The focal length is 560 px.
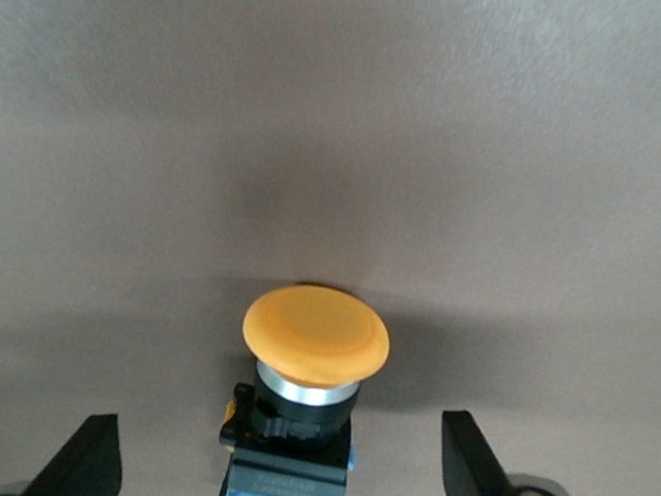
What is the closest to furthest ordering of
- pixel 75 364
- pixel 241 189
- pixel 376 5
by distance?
pixel 376 5, pixel 241 189, pixel 75 364

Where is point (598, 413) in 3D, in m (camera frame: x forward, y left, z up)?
(0.181, -0.085, -0.053)

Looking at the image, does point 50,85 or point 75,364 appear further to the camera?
point 75,364

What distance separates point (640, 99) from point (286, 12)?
95 millimetres

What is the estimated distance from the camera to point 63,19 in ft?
0.464

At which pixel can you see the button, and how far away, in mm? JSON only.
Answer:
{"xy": [314, 333], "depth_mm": 149}

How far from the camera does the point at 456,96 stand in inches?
5.72

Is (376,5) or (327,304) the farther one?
(327,304)

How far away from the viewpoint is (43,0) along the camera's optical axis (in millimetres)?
140

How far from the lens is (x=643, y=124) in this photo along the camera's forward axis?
5.75 inches

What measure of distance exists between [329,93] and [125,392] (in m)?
0.118

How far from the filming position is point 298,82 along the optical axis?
0.145 metres

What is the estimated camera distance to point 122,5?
5.50 inches

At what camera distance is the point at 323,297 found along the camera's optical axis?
0.162m

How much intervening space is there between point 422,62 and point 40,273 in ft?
0.426

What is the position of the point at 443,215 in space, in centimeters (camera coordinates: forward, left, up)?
(15.8, -3.2, 0.9)

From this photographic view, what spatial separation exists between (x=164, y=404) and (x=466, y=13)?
151 mm

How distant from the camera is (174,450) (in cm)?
19.3
